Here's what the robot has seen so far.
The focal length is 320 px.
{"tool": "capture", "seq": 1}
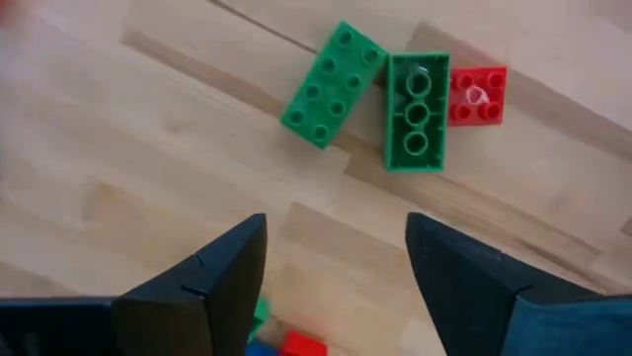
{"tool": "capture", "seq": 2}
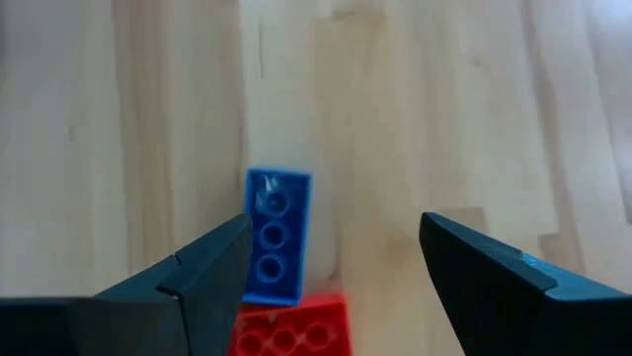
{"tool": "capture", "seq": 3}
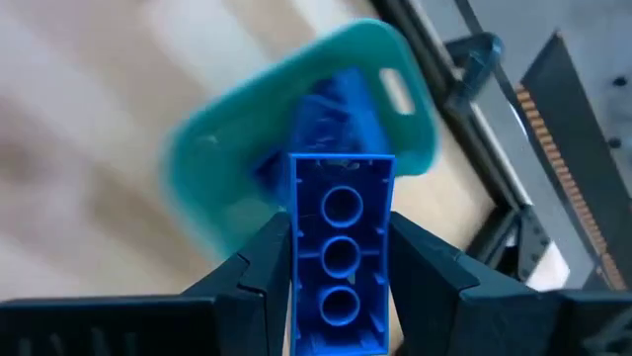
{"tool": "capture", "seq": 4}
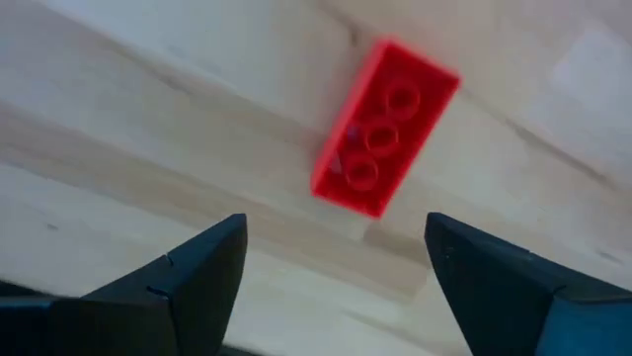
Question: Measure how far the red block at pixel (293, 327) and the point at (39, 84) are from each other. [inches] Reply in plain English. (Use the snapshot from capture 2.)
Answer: approx 8 in

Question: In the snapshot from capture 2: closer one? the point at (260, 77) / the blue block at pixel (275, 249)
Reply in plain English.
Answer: The blue block at pixel (275, 249), by the look of it.

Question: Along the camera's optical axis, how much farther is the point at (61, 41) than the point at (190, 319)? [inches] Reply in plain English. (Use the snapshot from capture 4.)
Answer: Around 2 in, I think.

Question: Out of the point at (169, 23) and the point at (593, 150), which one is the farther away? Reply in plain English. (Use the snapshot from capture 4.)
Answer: The point at (593, 150) is the farther one.

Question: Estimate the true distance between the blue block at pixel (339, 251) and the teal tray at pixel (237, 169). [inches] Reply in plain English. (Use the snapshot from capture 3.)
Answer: Around 5 in.

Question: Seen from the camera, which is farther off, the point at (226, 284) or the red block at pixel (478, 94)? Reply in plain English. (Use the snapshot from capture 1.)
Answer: That would be the red block at pixel (478, 94).

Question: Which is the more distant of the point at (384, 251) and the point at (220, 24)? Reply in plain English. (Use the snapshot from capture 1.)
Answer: It's the point at (384, 251).

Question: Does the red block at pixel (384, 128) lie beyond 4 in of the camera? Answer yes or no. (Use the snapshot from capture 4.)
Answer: yes

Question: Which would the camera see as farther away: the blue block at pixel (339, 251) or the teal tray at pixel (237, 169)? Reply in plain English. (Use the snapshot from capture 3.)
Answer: The teal tray is further away.

